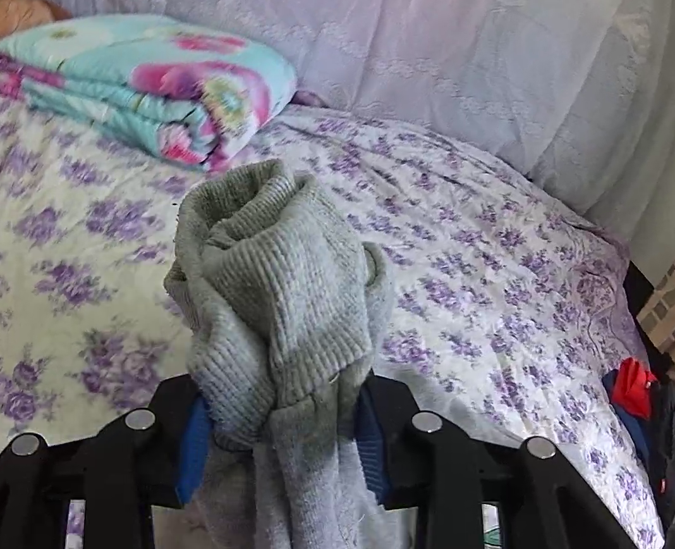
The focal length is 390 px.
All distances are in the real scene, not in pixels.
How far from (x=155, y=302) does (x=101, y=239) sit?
8.1 centimetres

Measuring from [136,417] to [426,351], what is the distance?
0.37 metres

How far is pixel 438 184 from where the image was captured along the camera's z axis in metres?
0.75

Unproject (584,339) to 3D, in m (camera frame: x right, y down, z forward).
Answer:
(0.522, 0.141, 0.689)

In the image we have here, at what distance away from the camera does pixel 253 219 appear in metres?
0.12

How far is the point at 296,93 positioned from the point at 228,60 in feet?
0.94

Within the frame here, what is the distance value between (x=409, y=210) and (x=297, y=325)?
62.4cm

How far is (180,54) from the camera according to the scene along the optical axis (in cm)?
47.9

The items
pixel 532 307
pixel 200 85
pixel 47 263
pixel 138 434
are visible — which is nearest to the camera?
pixel 138 434

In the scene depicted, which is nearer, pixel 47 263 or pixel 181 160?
pixel 47 263

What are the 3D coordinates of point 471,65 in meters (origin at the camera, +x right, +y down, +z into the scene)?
(0.301, -0.433, 0.710)

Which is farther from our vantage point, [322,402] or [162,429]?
[322,402]

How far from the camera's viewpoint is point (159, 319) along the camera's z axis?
26.2cm

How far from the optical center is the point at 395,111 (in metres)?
0.79

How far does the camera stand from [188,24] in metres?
0.63

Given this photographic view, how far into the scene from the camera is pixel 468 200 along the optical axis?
2.484 ft

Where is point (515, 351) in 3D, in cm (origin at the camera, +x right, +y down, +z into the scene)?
(25.5, 11.1, 50.7)

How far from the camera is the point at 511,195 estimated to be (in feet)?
2.59

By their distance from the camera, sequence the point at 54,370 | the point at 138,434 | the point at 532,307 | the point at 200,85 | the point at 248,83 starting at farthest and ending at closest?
the point at 532,307, the point at 248,83, the point at 200,85, the point at 54,370, the point at 138,434

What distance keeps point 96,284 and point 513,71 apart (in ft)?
2.79

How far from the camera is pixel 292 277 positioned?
0.330 ft

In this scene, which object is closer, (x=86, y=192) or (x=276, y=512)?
(x=276, y=512)

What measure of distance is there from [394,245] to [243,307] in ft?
1.62
